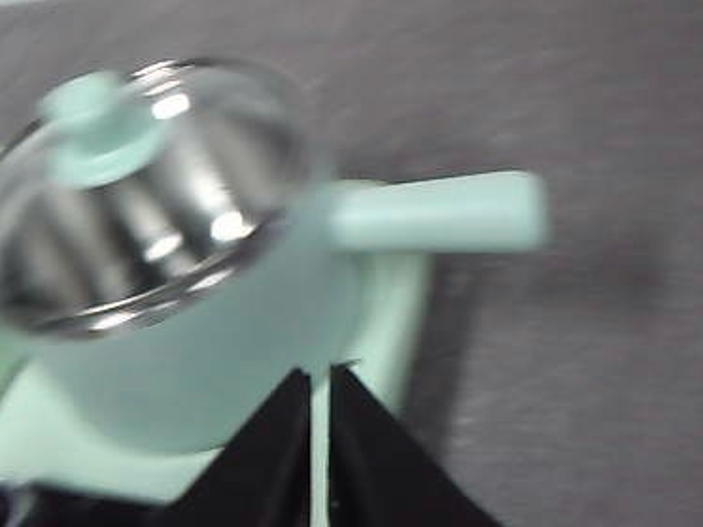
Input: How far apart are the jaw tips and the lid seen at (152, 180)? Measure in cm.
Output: 22.0 centimeters
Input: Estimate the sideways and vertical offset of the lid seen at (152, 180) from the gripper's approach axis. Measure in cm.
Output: left by 6.4 centimeters and down by 4.3 centimeters
